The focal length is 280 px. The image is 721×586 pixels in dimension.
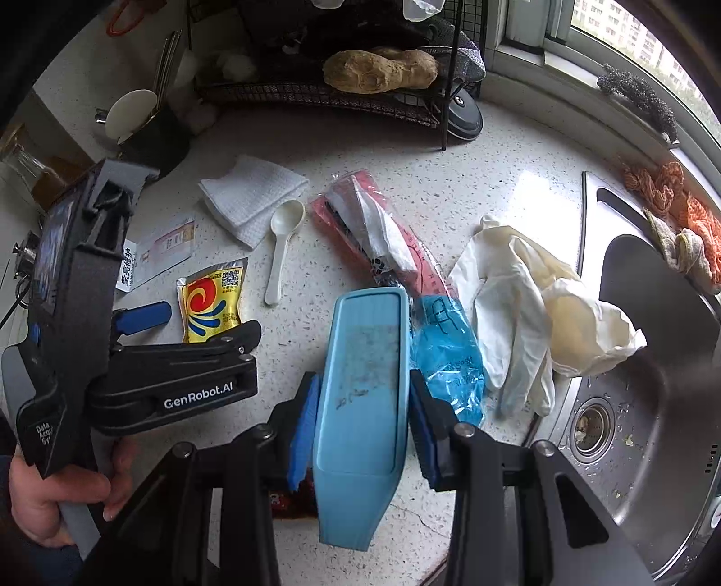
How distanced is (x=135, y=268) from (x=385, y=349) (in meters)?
0.289

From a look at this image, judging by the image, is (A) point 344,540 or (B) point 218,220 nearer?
(A) point 344,540

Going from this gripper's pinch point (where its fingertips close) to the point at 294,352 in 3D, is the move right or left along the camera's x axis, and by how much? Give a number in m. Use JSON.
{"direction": "left", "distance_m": 0.044}

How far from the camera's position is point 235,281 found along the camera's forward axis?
18.5 cm

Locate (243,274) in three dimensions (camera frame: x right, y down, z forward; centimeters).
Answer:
(-8.8, -2.5, 19.0)

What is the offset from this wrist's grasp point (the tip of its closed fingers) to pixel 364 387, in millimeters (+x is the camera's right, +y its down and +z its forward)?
(0, -7, -32)

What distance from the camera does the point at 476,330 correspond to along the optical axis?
0.153 meters

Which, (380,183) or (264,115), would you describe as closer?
(380,183)

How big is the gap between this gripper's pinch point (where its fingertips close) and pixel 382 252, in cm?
7.4

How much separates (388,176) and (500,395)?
182 mm

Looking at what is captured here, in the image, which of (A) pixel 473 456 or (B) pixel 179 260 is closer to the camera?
(A) pixel 473 456

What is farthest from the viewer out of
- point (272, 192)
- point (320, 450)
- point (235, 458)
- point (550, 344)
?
point (272, 192)

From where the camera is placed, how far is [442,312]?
0.489ft

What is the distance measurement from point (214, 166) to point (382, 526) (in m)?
0.367

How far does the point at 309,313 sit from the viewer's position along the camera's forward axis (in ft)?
0.574

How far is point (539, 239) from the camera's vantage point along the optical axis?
17.3 cm

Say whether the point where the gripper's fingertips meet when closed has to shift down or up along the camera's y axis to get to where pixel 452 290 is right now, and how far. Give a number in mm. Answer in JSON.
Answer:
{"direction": "up", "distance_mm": 47}

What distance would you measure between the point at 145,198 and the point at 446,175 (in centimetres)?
37.5

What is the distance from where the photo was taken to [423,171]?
0.204m

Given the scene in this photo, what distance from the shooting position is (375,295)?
115mm

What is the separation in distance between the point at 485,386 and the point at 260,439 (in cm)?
12.6

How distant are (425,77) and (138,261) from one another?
1.089 ft

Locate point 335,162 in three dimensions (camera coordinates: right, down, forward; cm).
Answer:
(-2.4, -13.0, 21.9)

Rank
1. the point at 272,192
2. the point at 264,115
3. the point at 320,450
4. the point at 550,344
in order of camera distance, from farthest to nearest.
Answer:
the point at 264,115 > the point at 272,192 > the point at 550,344 > the point at 320,450

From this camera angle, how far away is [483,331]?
0.496 feet

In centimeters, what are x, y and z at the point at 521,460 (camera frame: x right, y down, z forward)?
(4.8, 4.6, 6.3)

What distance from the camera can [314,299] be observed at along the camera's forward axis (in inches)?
7.00
